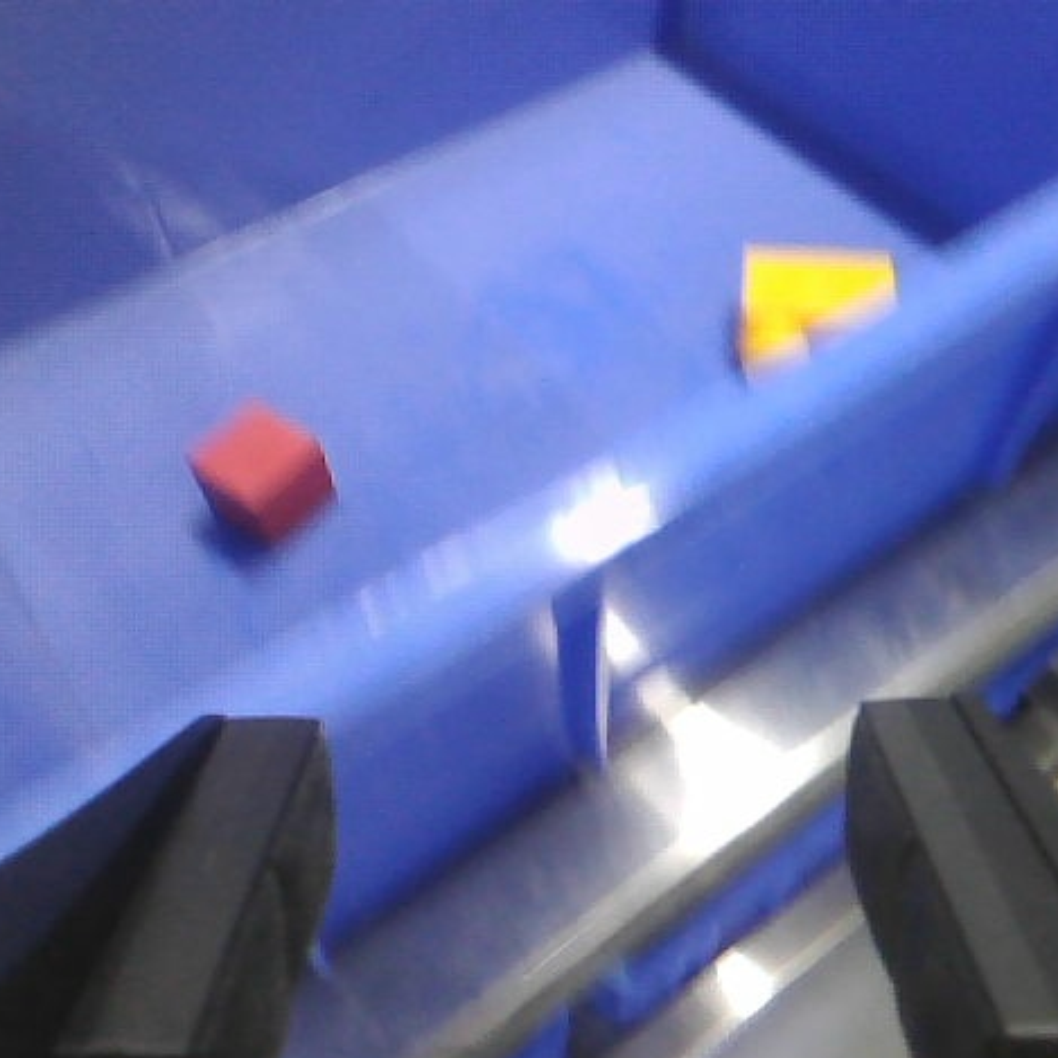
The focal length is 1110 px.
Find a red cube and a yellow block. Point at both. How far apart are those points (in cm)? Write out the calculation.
Red cube: pixel (260, 472), depth ≈ 40.7 cm
Yellow block: pixel (808, 298), depth ≈ 45.9 cm
Offset across the image ≈ 22.3 cm
Depth offset = 45.9 − 40.7 = 5.2 cm
Distance = √(offset across the image² + depth offset²) = √(22.3² + 5.2²) = 22.9 cm
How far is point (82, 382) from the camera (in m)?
0.483
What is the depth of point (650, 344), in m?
0.488
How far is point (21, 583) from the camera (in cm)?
42.3
